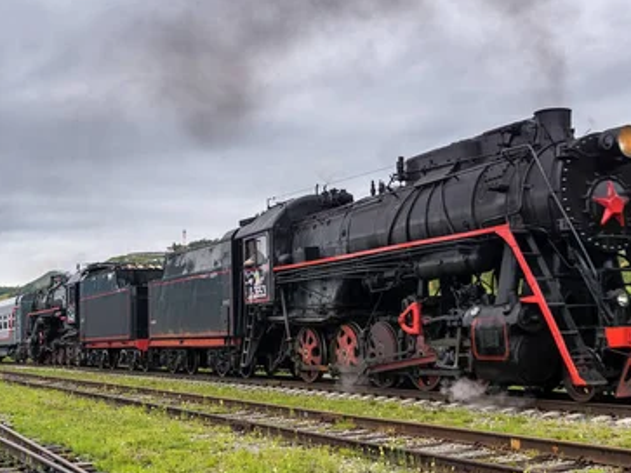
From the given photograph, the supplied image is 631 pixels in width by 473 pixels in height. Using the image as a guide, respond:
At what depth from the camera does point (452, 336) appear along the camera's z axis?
12744 mm

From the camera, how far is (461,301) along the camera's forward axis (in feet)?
42.1

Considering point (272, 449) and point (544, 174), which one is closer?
point (272, 449)

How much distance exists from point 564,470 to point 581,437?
1936mm

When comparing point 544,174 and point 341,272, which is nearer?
point 544,174

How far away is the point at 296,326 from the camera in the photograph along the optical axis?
695 inches

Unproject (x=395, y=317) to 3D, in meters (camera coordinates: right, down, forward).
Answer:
(1.40, 1.43, 14.23)

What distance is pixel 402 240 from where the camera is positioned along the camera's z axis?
45.6ft

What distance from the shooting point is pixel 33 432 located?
1114 cm

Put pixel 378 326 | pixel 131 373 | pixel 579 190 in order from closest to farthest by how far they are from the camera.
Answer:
pixel 579 190 → pixel 378 326 → pixel 131 373

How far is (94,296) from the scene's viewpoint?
1146 inches

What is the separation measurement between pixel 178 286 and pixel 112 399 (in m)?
7.70

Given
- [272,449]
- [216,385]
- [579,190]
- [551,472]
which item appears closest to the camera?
[551,472]

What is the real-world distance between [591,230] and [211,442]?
19.5 feet

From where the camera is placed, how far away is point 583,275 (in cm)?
1113

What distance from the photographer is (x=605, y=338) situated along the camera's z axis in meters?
10.6

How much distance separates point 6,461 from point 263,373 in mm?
15343

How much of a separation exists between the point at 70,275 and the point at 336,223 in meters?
20.7

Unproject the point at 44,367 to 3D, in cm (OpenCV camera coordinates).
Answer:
(-1110, 538, 3211)

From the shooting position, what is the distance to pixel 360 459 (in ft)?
26.7

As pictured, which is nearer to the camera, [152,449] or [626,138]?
[152,449]

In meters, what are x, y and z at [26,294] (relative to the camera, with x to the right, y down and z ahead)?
(-14.27, 2.89, 38.73)

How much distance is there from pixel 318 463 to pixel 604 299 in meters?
5.13
